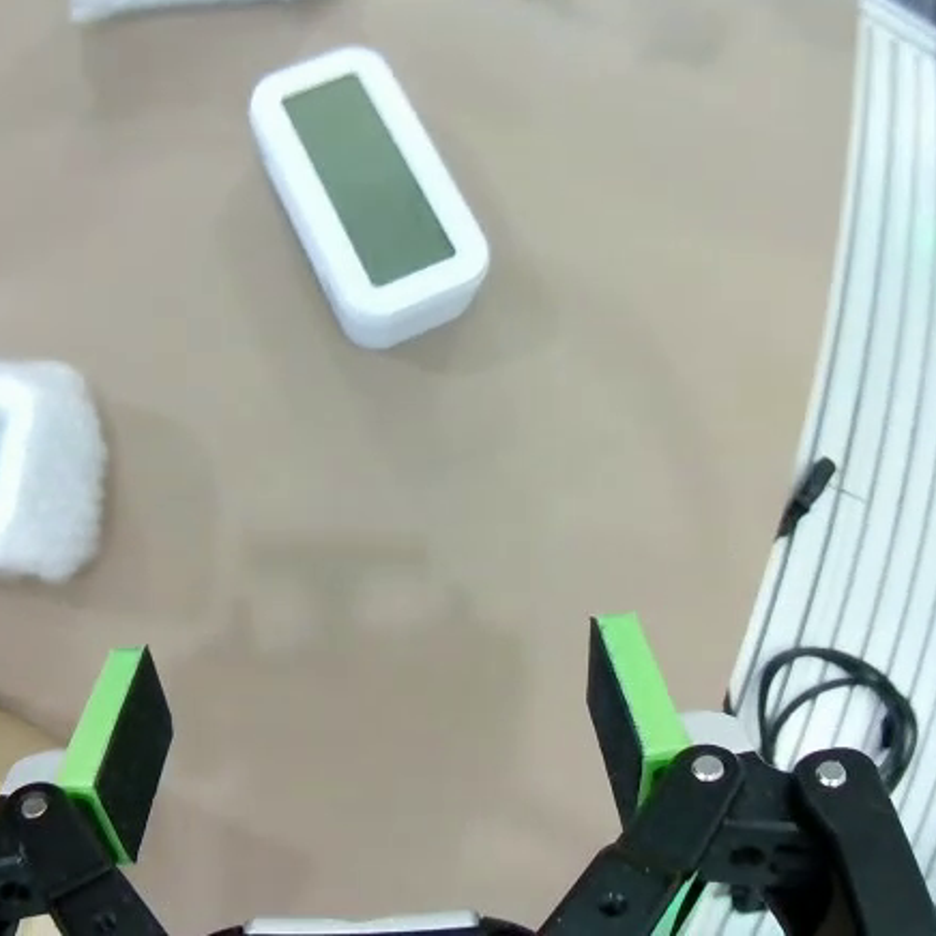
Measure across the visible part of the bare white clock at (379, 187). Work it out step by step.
Physical size ≈ 7.4 cm
Edges: (297, 229), (441, 157)
Size in pixels = sqrt((441 - 297)^2 + (229 - 157)^2) = 161 px
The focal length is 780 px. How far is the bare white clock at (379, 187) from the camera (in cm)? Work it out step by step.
Distance = focal length * physical size / size in pixels = 780 * 7.4 / 161 = 35.9 cm
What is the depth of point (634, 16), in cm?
41.0
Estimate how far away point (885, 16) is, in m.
0.579
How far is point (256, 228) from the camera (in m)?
0.383
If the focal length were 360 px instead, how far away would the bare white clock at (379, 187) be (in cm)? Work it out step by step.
Distance = focal length * physical size / size in pixels = 360 * 7.4 / 161 = 16.5 cm
